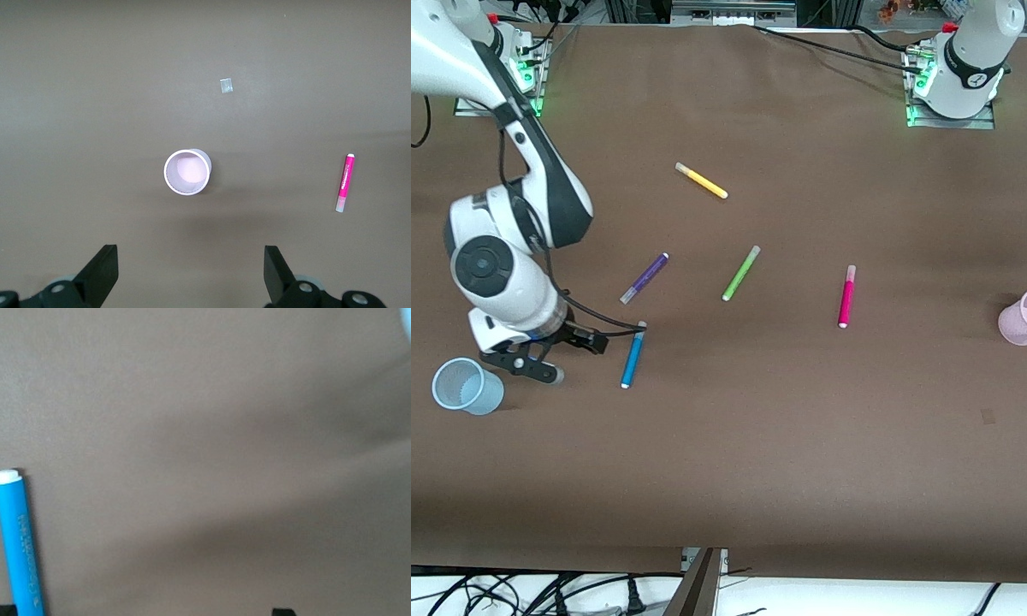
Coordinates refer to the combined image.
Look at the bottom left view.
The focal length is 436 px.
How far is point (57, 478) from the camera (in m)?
0.246
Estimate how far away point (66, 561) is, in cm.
25.2
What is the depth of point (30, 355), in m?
0.237
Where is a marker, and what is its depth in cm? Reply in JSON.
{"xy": [25, 582], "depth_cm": 24.6}
